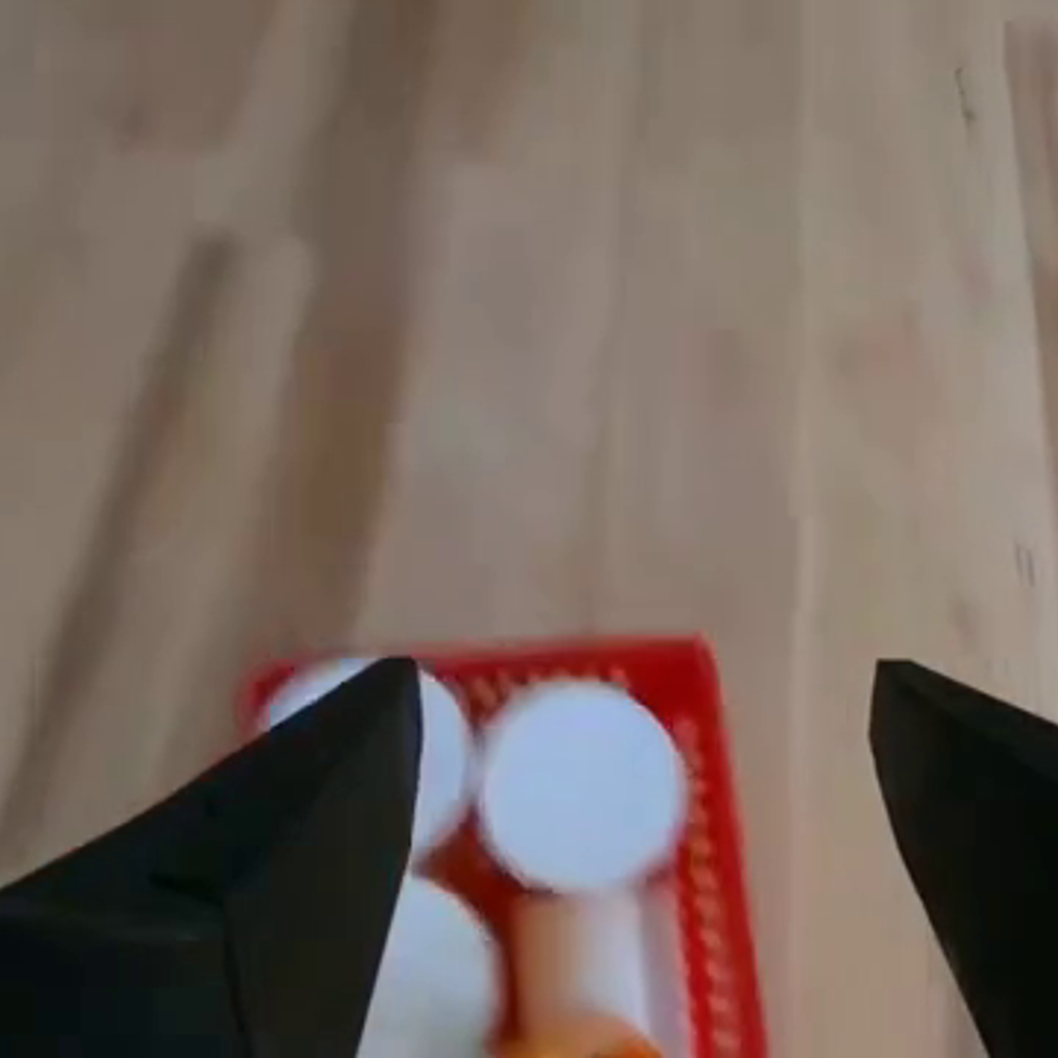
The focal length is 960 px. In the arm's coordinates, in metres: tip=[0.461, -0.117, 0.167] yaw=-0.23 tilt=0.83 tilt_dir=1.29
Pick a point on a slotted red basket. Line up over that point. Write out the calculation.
Slotted red basket: pixel (659, 671)
Spot straight below the gripper: (588, 842)
Error right in the image: about 0.018 m
Error up in the image: about 0.042 m
Image right, in the arm's axes = (cos(yaw), sin(yaw)) = (cos(-0.23), sin(-0.23)) = (0.974, -0.228)
Image up, in the arm's axes = (-sin(yaw), cos(yaw)) = (0.228, 0.974)
Move = error right * image right + error up * image up = 0.018 * (0.974, -0.228) + 0.042 * (0.228, 0.974) = (0.027, 0.037) m
Goal = tip + move = (0.461, -0.117) + (0.027, 0.037) = (0.488, -0.080) m
Length of the move = sqrt(0.027^2 + 0.037^2) = 0.046 m
Lined up before moving (within 0.02 m)? 0.046 >= 0.02, so no
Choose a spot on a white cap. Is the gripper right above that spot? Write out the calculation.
White cap: pixel (583, 774)
Spot straight below the gripper: (588, 842)
Error right in the image: about -0.001 m
Error up in the image: about 0.014 m
Image right, in the arm's axes = (cos(yaw), sin(yaw)) = (cos(-0.23), sin(-0.23)) = (0.974, -0.228)
Image up, in the arm's axes = (-sin(yaw), cos(yaw)) = (0.228, 0.974)
Move = error right * image right + error up * image up = -0.001 * (0.974, -0.228) + 0.014 * (0.228, 0.974) = (0.002, 0.014) m
Goal = tip + move = (0.461, -0.117) + (0.002, 0.014) = (0.463, -0.103) m
Length of the move = sqrt(0.002^2 + 0.014^2) = 0.014 m
Lined up (within 0.02 m)? 0.014 < 0.02, so yes
